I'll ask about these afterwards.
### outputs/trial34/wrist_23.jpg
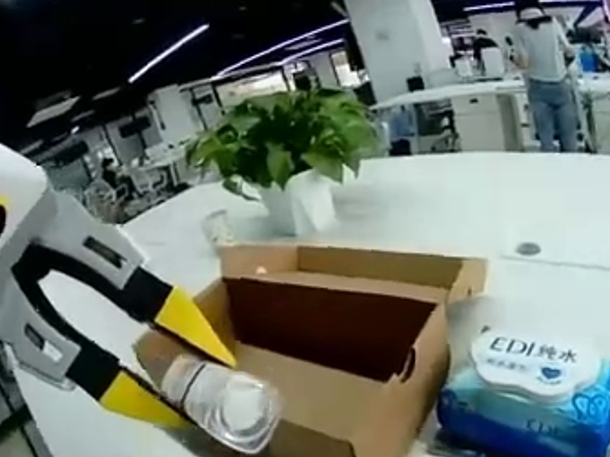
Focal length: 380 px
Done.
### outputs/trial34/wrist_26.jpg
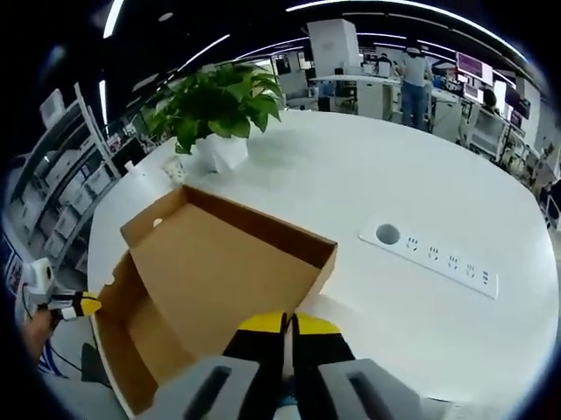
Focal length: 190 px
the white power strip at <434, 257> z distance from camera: 22.4 cm
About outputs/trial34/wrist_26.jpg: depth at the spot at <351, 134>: 53.2 cm
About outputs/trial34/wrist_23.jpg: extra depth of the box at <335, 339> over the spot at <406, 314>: 7.0 cm
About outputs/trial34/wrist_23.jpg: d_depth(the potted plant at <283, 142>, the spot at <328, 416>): 38.4 cm
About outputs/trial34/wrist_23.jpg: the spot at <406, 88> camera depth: 521.4 cm
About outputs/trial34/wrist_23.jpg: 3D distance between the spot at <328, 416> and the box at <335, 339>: 8.9 cm
